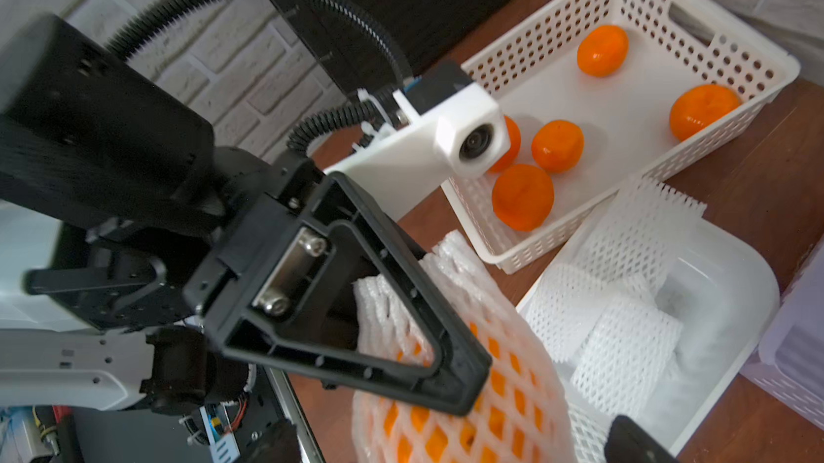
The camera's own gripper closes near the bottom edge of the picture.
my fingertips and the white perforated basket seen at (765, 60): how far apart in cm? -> 43.2 centimetres
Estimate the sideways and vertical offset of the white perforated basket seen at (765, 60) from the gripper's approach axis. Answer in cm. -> 29.6 centimetres right, 9.6 centimetres up
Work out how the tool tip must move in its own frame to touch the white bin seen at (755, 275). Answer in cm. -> 25.4 centimetres right, 5.7 centimetres down, 18.2 centimetres forward
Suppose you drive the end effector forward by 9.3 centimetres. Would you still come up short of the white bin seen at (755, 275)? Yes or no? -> yes
